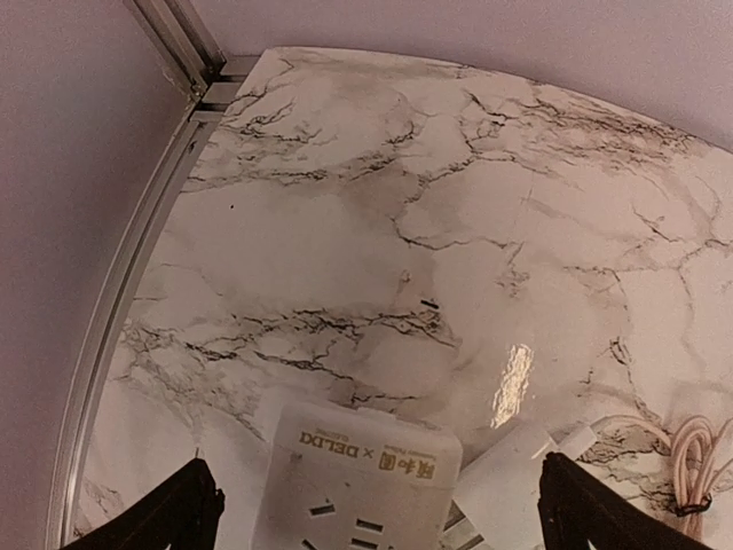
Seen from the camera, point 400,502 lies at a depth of 96mm.
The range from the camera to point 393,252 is 179mm.
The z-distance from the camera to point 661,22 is 129mm.
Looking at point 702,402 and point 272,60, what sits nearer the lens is point 702,402.
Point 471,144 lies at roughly 191mm from the camera.
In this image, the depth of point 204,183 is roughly 208mm.
